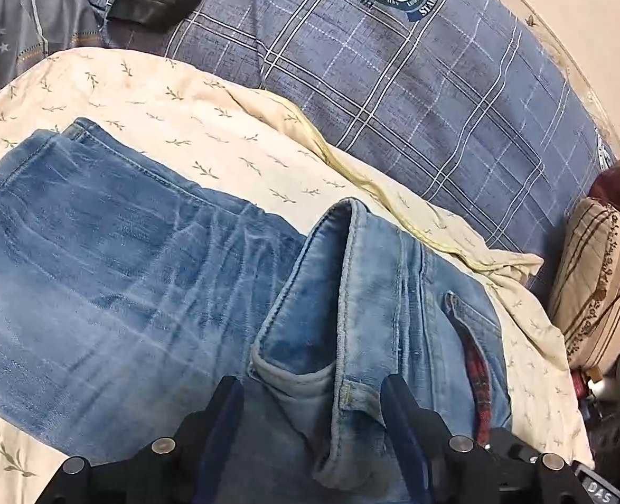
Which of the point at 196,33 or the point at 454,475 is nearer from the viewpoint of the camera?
the point at 454,475

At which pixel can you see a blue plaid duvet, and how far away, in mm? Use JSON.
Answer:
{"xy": [412, 96], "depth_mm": 451}

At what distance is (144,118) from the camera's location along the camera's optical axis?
33.0 cm

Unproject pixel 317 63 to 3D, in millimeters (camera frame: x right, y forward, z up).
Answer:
(11, 423, 276)

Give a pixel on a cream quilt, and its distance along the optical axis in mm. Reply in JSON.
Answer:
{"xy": [180, 111], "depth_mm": 372}

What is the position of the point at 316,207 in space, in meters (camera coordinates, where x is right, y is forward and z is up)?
(0.008, 0.382, 0.051)

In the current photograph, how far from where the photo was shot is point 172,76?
36.8cm

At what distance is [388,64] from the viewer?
431 mm

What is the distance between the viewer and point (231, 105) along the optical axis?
41.4 centimetres

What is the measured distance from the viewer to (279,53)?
411 millimetres

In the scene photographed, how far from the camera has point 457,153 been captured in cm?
48.7

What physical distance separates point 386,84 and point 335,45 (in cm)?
9.6

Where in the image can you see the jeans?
(95, 296)

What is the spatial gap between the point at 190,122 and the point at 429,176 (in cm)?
36.3

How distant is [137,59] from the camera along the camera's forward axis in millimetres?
343

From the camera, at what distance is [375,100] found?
1.476 ft

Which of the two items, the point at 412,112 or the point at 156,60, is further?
the point at 412,112

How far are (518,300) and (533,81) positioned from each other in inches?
16.65

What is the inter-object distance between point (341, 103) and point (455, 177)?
8.66 inches

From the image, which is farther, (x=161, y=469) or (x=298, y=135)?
(x=298, y=135)
